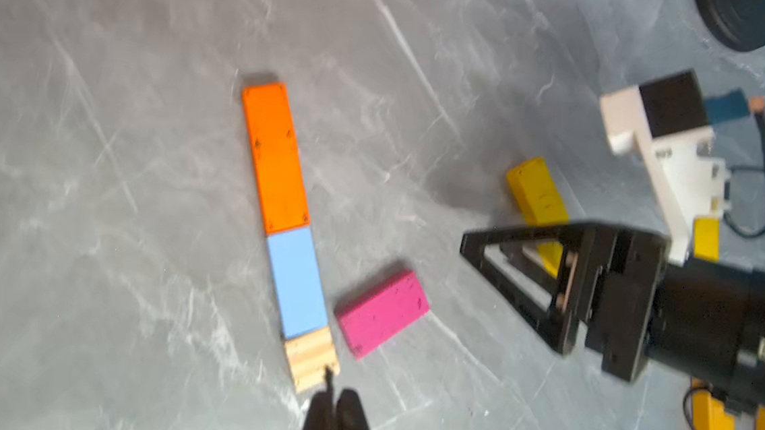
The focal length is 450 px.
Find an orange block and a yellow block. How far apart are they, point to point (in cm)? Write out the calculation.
Orange block: pixel (269, 122), depth ≈ 29.2 cm
Yellow block: pixel (530, 178), depth ≈ 34.9 cm
Gap in the image plane ≈ 19.5 cm
Depth gap = 34.9 − 29.2 = 5.7 cm
Distance = √(gap in the image plane² + depth gap²) = √(19.5² + 5.7²) = 20.3 cm
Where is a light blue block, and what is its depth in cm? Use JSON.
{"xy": [292, 248], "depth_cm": 28.7}
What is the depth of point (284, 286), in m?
0.282
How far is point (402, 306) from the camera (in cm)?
30.4
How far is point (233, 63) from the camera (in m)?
0.305
